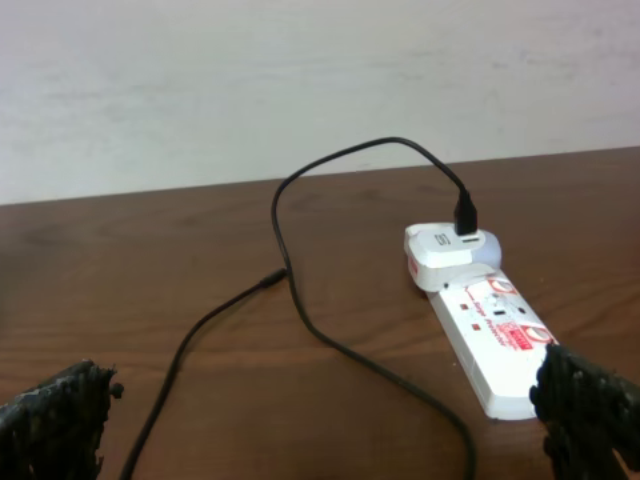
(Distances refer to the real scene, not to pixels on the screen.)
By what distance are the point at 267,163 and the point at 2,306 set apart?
1.159 ft

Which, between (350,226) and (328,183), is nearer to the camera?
(350,226)

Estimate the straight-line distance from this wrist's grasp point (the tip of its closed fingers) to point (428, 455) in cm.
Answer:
19.9

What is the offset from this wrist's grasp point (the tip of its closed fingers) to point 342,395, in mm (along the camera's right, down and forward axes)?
(18, 72, 204)

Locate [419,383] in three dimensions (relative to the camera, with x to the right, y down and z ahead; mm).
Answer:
(69, 100, 302)

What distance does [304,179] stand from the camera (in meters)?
0.61

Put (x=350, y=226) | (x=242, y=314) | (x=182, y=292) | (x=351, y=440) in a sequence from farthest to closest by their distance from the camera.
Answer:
(x=350, y=226) > (x=182, y=292) > (x=242, y=314) > (x=351, y=440)

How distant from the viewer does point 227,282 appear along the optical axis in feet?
1.37

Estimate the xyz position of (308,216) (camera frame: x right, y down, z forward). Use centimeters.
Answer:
(-1.4, -2.8, 52.0)

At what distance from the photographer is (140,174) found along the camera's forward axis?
1.974 feet

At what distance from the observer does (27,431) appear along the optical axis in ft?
0.23

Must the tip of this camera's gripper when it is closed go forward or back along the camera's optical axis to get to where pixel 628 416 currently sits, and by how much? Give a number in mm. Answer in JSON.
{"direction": "back", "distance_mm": 26}

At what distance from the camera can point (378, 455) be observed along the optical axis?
259mm

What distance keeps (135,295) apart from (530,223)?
1.363 feet

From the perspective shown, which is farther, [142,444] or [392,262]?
[392,262]

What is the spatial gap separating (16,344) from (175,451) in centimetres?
19.6

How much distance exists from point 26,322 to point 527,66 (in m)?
0.65

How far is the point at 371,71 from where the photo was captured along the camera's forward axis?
559 mm

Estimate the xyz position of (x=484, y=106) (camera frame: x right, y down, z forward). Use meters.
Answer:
(0.225, -0.184, 0.595)

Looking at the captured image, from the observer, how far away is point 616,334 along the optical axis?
329 millimetres

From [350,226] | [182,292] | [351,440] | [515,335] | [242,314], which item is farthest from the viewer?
[350,226]

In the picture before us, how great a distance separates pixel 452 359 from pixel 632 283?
0.19m

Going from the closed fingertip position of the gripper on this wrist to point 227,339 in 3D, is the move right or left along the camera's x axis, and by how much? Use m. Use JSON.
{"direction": "left", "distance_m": 0.073}

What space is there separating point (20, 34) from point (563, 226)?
25.88 inches

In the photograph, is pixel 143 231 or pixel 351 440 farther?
pixel 143 231

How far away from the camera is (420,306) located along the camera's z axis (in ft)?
1.22

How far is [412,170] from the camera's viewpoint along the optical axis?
617 millimetres
